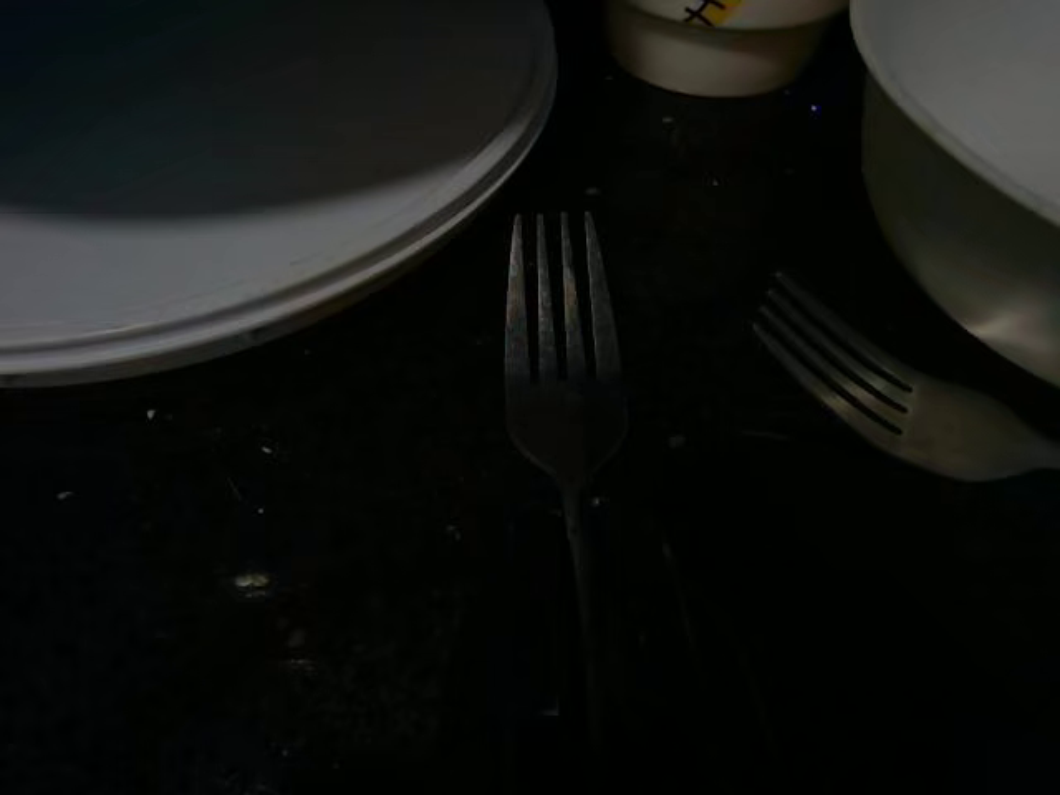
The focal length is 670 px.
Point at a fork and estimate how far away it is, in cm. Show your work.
Position in the image: (939, 426)
Edge pixels: (759, 318), (1019, 473)
Span in the image = sqrt((1019 - 759)^2 + (473 - 318)^2) = 303 px
Actual span: about 5.8 cm
Depth = focal length * actual span / span in the image = 670 * 5.8 / 303 = 12.8 cm
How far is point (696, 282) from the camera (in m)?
0.149
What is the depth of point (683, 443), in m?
0.115
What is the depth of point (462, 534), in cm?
10.9
